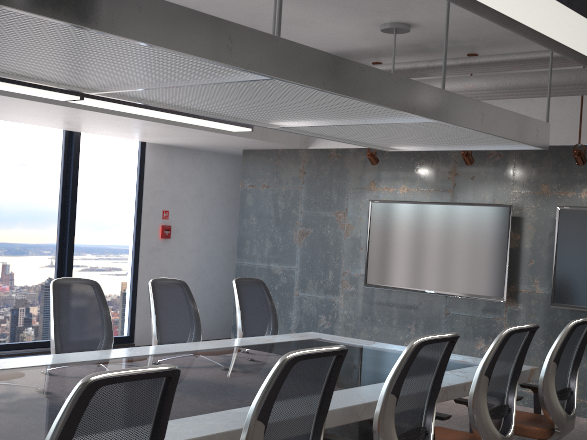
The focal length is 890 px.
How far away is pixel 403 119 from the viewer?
561cm

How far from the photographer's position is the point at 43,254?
9873 millimetres

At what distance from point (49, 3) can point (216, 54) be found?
90 centimetres

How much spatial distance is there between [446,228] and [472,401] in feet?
15.1

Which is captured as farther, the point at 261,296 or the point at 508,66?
the point at 508,66

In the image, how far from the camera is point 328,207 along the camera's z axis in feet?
33.9

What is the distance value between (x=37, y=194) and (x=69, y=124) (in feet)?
3.59

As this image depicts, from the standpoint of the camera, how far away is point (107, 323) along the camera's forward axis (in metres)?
6.02

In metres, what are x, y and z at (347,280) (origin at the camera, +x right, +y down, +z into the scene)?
(0.60, 0.68, 10.12)

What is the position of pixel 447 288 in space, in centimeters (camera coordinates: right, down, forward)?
(156, 70, 925)

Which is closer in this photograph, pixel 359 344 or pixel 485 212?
pixel 359 344

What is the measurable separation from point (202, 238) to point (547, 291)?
481 cm

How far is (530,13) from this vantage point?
3.40 meters

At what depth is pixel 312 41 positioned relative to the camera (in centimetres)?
836

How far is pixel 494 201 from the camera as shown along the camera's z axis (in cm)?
913

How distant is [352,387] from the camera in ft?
16.1

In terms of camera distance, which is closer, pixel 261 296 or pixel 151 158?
pixel 261 296

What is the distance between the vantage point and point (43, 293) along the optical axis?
32.5ft

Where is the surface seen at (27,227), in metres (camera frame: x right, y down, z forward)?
(-2.97, 0.08, 9.69)

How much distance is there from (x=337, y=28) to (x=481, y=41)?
4.31ft

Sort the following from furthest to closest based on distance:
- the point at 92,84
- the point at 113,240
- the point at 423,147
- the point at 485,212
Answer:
the point at 113,240 > the point at 485,212 > the point at 423,147 > the point at 92,84

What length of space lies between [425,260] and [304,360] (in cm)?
616

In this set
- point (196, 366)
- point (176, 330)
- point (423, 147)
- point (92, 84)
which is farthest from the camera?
point (423, 147)
